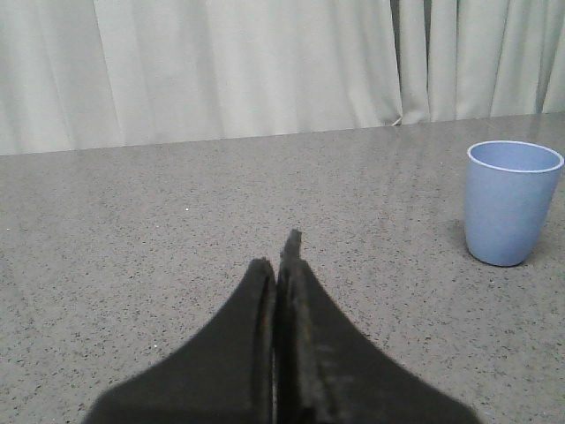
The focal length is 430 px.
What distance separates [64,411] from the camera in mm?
301

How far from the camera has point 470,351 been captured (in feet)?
1.080

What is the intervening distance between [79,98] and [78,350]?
53.9 cm

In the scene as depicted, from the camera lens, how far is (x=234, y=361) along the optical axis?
0.068 metres

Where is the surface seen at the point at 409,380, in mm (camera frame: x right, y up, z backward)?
(19, -29, -67)

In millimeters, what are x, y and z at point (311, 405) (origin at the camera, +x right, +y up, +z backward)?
(4, -32, -65)

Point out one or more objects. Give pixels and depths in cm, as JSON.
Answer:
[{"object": "blue cup", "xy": [512, 203], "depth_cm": 38.3}]

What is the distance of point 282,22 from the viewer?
0.738 meters

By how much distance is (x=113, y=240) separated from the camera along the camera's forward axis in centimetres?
50.5

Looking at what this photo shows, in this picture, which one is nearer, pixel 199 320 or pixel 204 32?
pixel 199 320

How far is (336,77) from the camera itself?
0.793 m

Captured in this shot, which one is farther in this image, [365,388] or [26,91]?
[26,91]

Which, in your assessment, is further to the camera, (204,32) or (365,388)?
(204,32)

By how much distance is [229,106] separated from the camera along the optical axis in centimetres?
80.1

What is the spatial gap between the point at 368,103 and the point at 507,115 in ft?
0.922

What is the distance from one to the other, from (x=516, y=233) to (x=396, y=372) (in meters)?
0.382

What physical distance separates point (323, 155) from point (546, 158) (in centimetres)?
36.4

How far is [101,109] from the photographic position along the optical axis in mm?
775
